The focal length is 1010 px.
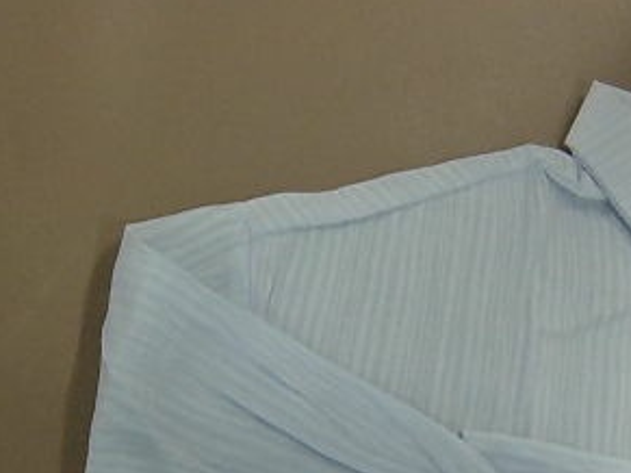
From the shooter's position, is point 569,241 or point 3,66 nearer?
point 3,66

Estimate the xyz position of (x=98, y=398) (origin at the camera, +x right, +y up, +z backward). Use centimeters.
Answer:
(-7.7, -5.8, -35.6)

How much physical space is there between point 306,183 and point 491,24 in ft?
0.42

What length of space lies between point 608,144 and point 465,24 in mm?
84

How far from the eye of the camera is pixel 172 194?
0.40 metres

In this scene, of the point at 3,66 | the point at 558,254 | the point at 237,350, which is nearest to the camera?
the point at 237,350

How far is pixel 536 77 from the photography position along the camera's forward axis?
1.548 ft

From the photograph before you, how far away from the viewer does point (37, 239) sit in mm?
376

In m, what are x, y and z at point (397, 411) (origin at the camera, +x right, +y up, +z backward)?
(0.032, -0.067, -0.385)

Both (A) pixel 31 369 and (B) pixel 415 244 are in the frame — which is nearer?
(A) pixel 31 369

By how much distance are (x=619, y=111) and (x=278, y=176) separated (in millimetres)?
166

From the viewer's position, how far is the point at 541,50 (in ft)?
1.57

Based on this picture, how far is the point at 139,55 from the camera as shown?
1.381 ft

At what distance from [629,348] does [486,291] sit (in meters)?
0.07

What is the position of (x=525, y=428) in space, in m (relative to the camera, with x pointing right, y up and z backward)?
(0.084, -0.076, -0.396)

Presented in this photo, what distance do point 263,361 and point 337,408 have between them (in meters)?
0.03

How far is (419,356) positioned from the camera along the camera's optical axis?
39.7 cm

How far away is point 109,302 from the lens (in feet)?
1.21

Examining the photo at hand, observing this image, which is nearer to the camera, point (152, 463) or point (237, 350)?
point (152, 463)

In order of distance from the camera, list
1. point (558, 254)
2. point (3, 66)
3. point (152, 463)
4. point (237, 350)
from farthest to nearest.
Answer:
1. point (558, 254)
2. point (3, 66)
3. point (237, 350)
4. point (152, 463)

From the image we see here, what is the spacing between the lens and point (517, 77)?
0.47m

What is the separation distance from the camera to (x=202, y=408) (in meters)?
0.36

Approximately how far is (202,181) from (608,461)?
19.7 centimetres
